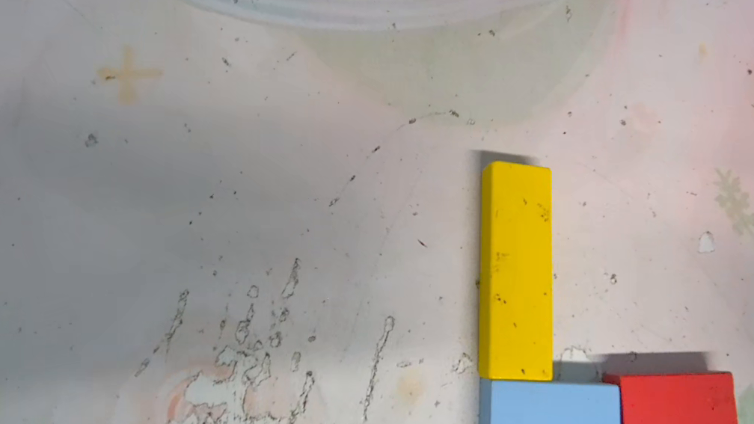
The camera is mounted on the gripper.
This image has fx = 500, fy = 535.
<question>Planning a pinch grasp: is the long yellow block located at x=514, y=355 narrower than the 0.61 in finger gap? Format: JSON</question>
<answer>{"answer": false}</answer>
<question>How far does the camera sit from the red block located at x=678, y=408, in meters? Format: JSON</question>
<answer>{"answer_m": 0.226}</answer>
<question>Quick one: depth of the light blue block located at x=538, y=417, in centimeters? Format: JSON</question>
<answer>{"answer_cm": 21.1}</answer>
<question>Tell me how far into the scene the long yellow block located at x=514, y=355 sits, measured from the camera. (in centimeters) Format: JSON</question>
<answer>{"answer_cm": 21.4}</answer>
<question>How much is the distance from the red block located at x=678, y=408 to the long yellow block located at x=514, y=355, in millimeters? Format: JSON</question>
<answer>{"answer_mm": 81}</answer>
